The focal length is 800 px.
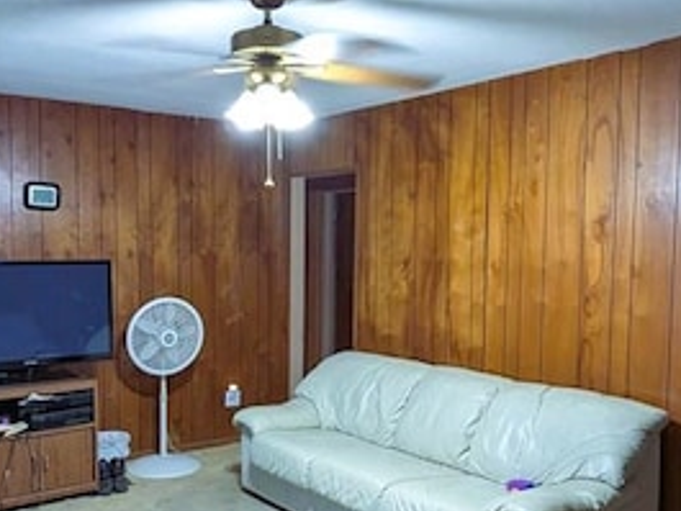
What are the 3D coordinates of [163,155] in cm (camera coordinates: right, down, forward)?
(-117, -65, 531)

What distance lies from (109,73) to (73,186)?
3.78 ft

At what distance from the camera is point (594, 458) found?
3.19 meters

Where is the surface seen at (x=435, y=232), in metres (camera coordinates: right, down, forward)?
(0.54, -0.12, 4.55)

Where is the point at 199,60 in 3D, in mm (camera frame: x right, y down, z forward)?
(-647, -885, 3722)

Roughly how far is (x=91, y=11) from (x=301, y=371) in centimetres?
364

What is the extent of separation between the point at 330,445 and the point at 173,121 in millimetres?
2491

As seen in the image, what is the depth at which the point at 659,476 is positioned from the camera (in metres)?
3.38

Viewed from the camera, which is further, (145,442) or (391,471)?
(145,442)

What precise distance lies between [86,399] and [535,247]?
2632 millimetres

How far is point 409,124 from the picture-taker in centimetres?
469

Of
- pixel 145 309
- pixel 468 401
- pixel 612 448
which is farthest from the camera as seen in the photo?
pixel 145 309

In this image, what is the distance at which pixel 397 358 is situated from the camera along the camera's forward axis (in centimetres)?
472

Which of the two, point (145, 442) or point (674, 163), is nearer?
point (674, 163)

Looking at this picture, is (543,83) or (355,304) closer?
(543,83)

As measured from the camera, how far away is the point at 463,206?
437cm

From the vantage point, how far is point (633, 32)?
3281mm

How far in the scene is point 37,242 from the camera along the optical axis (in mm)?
4831

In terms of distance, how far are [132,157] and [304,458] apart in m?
2.37

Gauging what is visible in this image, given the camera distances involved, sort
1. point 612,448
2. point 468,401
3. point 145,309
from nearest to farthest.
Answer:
point 612,448, point 468,401, point 145,309

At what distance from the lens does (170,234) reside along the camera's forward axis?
5.37m

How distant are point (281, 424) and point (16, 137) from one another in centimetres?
230

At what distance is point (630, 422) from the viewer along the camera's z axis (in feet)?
10.6
